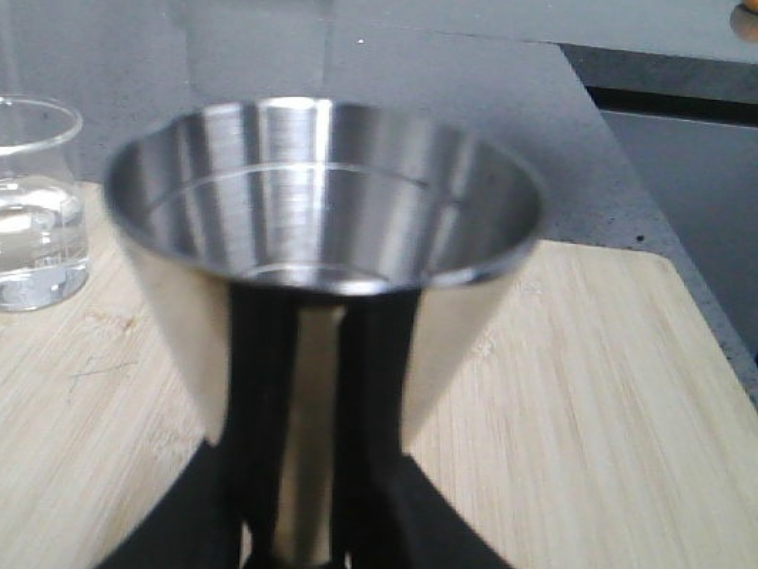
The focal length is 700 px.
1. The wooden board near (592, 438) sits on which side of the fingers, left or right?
The answer is right.
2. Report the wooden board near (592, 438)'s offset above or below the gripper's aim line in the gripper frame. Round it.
Go 5 centimeters down.
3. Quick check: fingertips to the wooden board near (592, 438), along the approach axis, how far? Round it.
About 8 centimeters along the axis.
